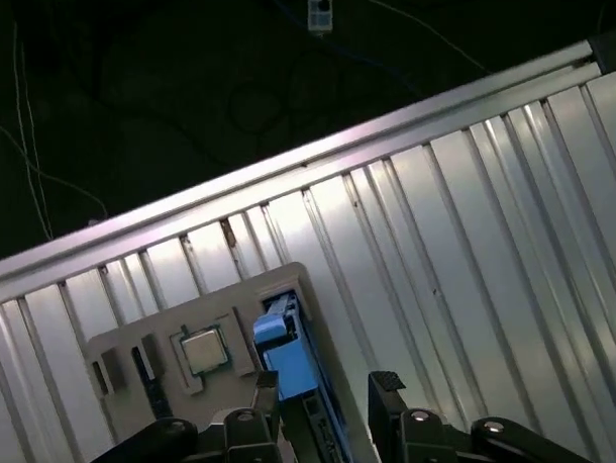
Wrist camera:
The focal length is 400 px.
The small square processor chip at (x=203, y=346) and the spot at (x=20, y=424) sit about 186 millimeters from each other.
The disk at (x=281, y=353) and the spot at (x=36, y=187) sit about 1287 millimeters from each other.
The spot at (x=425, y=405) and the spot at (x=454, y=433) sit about 274 millimeters from each other.
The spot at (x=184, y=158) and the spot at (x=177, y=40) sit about 361 millimeters from each other.
